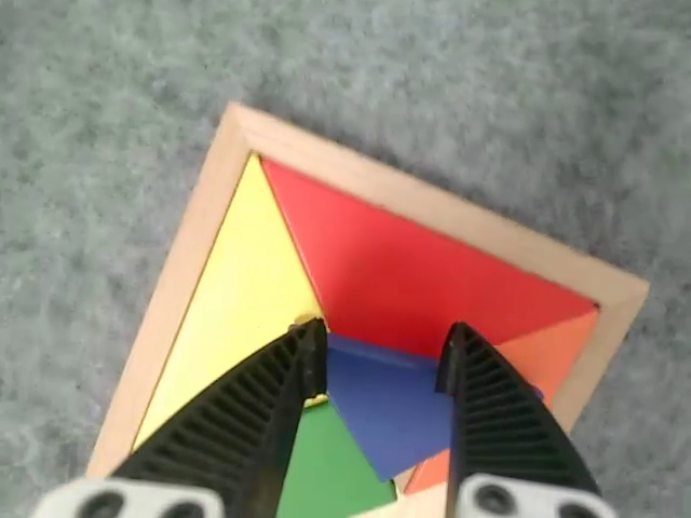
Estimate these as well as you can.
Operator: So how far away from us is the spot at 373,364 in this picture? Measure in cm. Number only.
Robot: 12.4
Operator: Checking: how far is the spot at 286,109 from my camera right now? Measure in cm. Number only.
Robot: 13.2
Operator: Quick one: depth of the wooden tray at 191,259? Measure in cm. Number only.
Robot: 12.9
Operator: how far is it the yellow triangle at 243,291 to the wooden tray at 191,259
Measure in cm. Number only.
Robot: 1.6
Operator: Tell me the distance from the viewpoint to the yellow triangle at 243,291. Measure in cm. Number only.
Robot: 13.1
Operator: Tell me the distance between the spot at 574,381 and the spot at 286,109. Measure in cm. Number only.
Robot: 10.9
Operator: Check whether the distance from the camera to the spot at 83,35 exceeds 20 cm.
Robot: no
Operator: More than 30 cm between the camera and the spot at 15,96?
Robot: no
